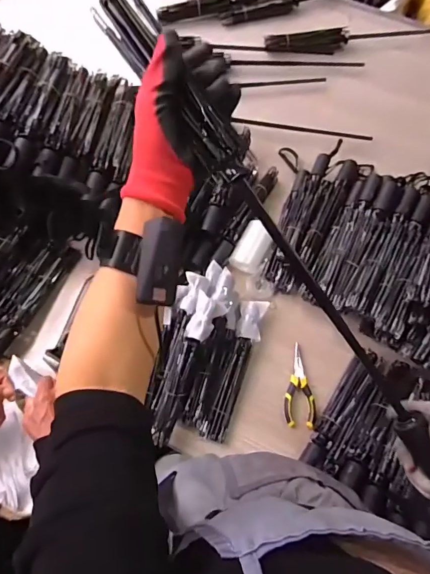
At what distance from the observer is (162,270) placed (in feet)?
1.052

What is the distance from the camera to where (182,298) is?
78.4 centimetres

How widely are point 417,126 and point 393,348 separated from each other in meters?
0.578

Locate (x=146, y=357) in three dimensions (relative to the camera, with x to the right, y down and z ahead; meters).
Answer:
(-0.061, 0.063, 0.350)

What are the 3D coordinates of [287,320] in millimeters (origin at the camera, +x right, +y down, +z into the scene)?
(148, 70, 831)

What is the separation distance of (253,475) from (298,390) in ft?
1.112

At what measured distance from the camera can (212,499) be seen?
0.444 m

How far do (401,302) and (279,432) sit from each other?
0.326 metres

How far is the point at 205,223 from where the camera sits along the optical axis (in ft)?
2.737

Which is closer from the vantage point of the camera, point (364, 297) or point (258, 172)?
point (364, 297)

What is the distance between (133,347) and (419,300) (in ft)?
1.888

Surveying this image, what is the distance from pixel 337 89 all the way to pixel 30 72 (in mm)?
708

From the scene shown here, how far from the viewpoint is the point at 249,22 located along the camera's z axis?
3.604ft

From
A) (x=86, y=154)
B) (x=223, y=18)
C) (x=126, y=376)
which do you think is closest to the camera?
(x=126, y=376)

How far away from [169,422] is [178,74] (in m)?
0.557

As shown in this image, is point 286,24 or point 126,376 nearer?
point 126,376

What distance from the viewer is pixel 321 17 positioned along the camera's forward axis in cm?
109.9

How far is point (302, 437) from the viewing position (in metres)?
0.741

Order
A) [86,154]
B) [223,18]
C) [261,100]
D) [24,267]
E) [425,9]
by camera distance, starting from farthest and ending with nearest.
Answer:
[425,9], [223,18], [261,100], [24,267], [86,154]

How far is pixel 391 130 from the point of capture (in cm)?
101.4

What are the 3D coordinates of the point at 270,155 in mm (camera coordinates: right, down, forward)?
(128, -308, 957)

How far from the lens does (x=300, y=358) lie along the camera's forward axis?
802 millimetres

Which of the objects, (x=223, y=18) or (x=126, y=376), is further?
(x=223, y=18)
